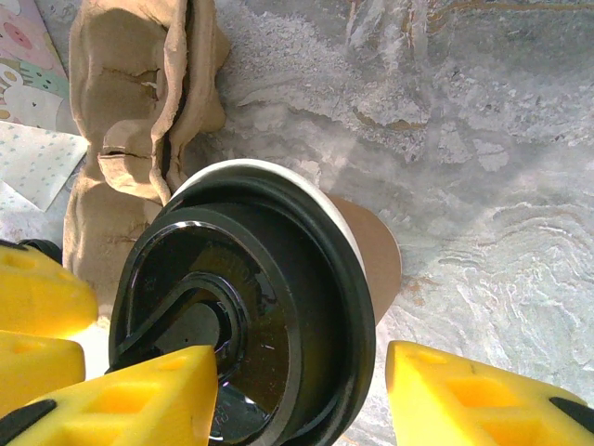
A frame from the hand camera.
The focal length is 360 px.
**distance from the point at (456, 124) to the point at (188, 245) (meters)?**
0.134

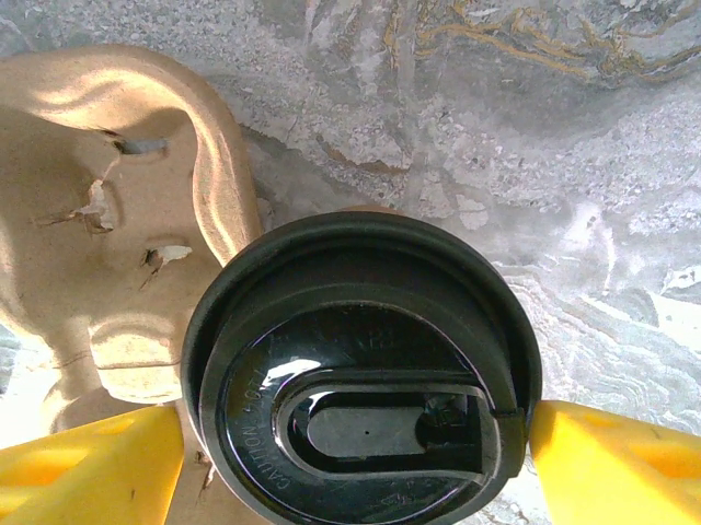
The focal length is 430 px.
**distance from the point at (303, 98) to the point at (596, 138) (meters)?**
0.118

